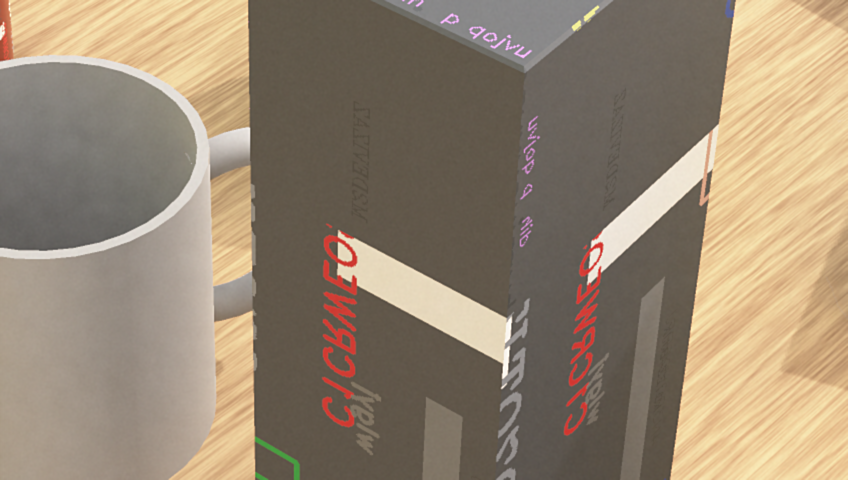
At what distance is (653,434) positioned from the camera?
24.27 inches

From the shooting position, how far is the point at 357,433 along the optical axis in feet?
1.871

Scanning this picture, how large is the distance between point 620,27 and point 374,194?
2.39 inches

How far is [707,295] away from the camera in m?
0.756

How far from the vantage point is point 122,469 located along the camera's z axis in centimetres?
68.0

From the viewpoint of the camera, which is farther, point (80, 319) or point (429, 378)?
point (80, 319)

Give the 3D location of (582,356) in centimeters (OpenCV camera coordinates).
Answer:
(3.4, 2.5, 55.9)

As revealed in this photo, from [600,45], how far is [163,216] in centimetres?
17.4

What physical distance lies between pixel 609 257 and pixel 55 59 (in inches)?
7.86

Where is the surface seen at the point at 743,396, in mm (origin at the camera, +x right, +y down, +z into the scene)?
(89, 44, 725)

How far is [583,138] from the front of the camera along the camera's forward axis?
51.1 centimetres

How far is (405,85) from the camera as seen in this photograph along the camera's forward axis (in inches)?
19.66

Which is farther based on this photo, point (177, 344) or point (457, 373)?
point (177, 344)

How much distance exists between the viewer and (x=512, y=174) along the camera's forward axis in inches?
19.44

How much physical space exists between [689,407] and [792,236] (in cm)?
8.2

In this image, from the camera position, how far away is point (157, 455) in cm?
68.5

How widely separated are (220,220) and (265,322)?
0.682ft

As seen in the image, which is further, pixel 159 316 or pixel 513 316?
pixel 159 316

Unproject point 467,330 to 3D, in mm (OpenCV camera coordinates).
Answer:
(9, 18, 527)

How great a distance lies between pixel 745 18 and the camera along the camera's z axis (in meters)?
0.859
